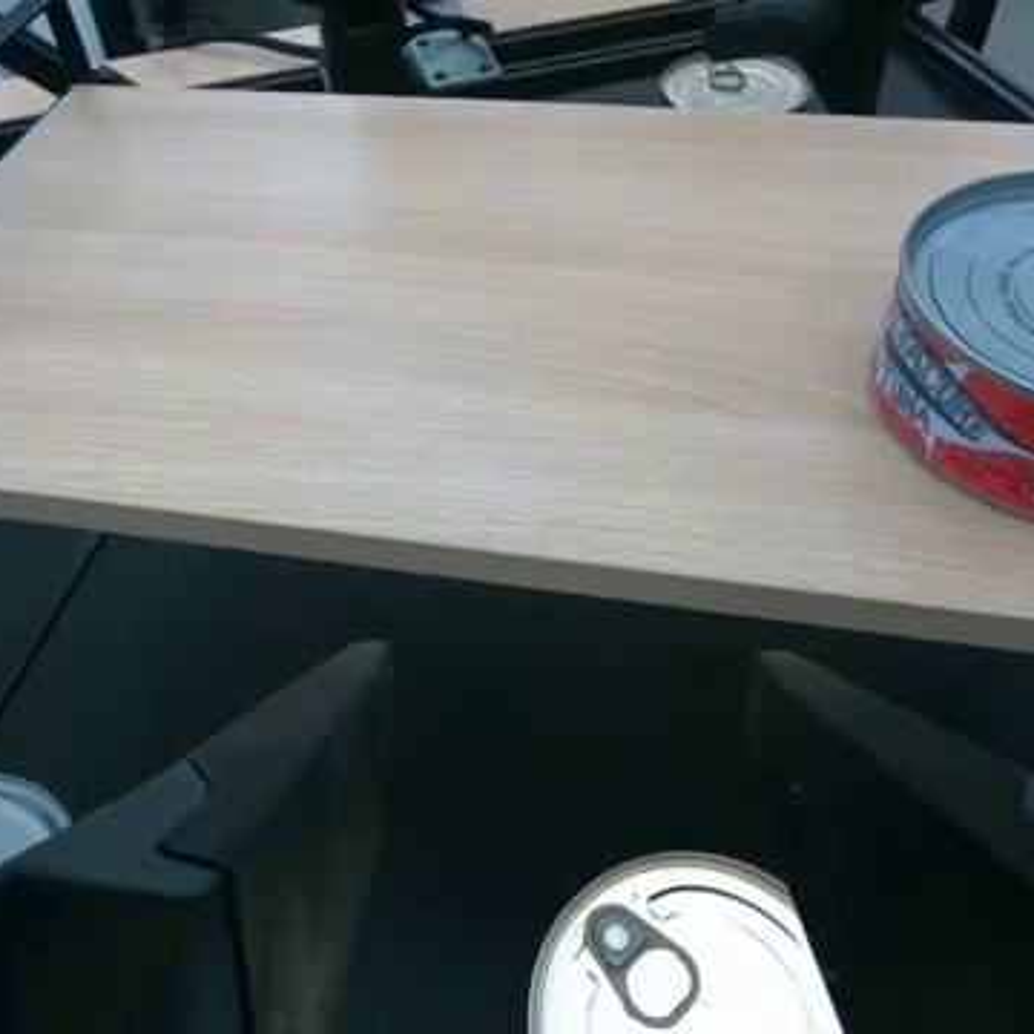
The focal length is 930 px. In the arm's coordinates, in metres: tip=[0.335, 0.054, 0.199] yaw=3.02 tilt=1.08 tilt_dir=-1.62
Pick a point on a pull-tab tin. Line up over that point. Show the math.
Pull-tab tin: at (673, 963)
Spot straight below the gripper: (598, 869)
Offset right in the image ≈ 0.017 m
Offset up in the image ≈ 0.015 m (as if seen from straight overhead; perspective puts the point's pixel below the landing spot)
Image right, in the arm's axes = (cos(yaw), sin(yaw)) = (cos(3.02), sin(3.02)) = (-0.993, 0.121)
Image up, in the arm's axes = (-sin(yaw), cos(yaw)) = (-0.121, -0.993)
Move = offset right × image right + offset up × image up = 0.017 × (-0.993, 0.121) + 0.015 × (-0.121, -0.993) = (-0.019, -0.013) m
New position = tip + move = (0.335, 0.054) + (-0.019, -0.013) = (0.316, 0.041) m
Distance to move = √((-0.019)² + (-0.013)²) = 0.023 m
Lined up before the move (within 0.02 m)? 0.023 ≥ 0.02, so no
